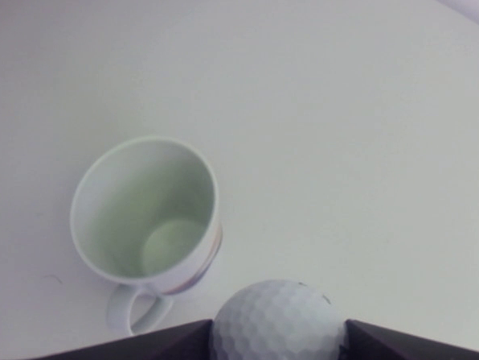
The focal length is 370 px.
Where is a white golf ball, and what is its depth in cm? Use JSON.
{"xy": [276, 345], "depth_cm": 11.8}
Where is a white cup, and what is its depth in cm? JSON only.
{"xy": [149, 217], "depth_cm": 24.8}
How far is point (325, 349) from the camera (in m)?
0.122
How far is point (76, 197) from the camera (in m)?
0.174
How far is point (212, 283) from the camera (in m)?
0.265
